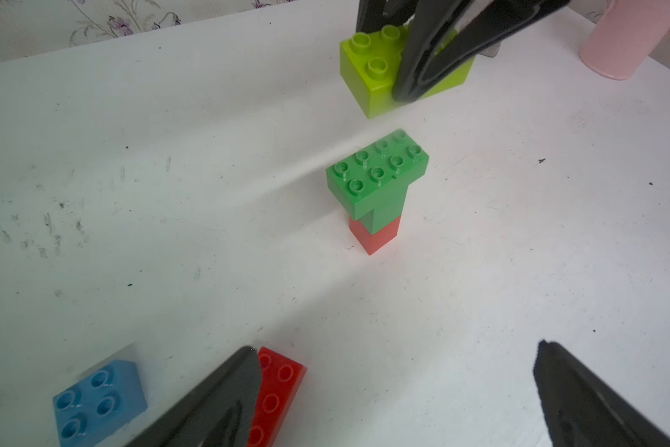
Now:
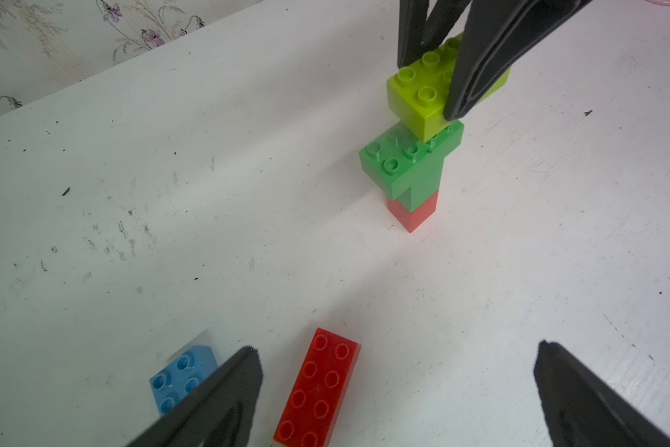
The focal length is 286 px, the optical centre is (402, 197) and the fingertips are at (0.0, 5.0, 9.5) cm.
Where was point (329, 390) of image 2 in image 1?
[266, 415]
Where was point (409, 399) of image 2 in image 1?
[351, 428]
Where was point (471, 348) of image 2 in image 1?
[419, 376]
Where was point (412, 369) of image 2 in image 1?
[357, 396]
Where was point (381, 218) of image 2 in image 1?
[342, 237]
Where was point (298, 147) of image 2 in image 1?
[265, 158]
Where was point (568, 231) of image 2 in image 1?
[518, 267]
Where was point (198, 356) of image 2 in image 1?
[119, 372]
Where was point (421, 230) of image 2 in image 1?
[381, 253]
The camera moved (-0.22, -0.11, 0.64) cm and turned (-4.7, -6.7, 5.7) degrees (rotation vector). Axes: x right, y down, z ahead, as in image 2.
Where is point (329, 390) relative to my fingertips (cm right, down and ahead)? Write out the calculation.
Match in image 1: (266, 415)
Lens distortion: small
Corrected for the turn = (266, 415) rotated by (4.7, 6.7, -5.7) degrees = (330, 382)
Shift in y = 382 - 390 = -8 px, too small to triangulate
Depth: about 18.7 cm
Right of the camera: about -4.7 cm
Down from the camera: about 11.8 cm
From the fingertips = (right, down, depth) - fingertips = (-4.7, 11.8, 18.7) - (0.0, 5.0, 9.5) = (-4.7, 6.8, 9.2) cm
Between the fingers? no
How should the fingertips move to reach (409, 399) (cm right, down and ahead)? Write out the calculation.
Match in image 1: (351, 428)
Lens distortion: small
Corrected for the turn = (351, 428) rotated by (4.7, 6.7, -5.7) degrees = (407, 392)
Shift in y = 392 - 399 = -7 px, too small to triangulate
Depth: about 19.9 cm
Right of the camera: about 0.5 cm
Down from the camera: about 13.2 cm
From the fingertips = (right, down, depth) - fingertips = (0.5, 13.2, 19.9) - (0.0, 5.0, 9.5) = (0.5, 8.2, 10.4) cm
Between the fingers? no
